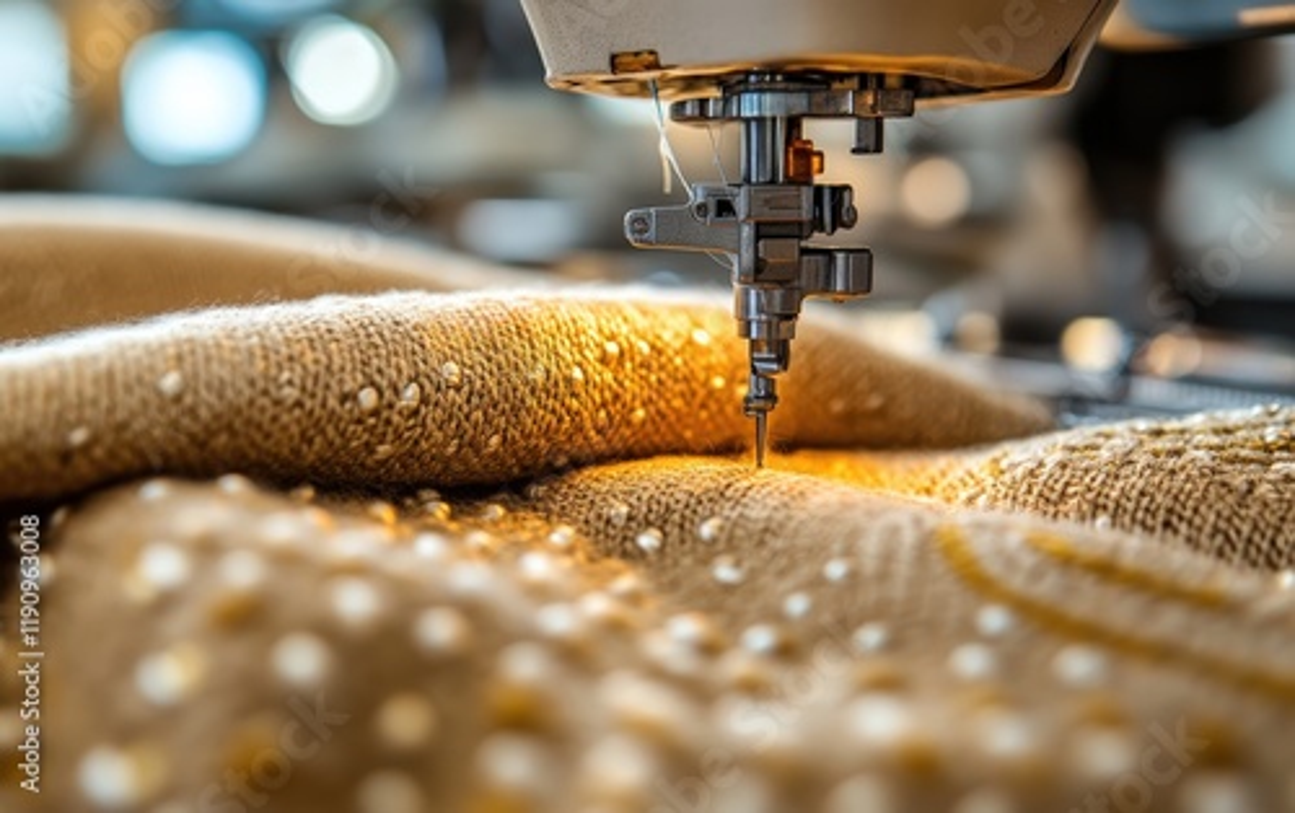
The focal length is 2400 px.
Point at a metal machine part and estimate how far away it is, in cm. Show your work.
Position in the image: (775, 208)
Opposite edges: (760, 462), (801, 78)
Apparent size = sqrt((801 - 760)^2 + (462 - 78)^2) = 386 px
True size: about 7.5 cm
Distance from the camera = focal length * true size / apparent size = 2400 * 7.5 / 386 = 46.6 cm
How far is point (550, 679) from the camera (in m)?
0.420
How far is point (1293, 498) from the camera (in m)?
0.450
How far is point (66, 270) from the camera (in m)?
0.534
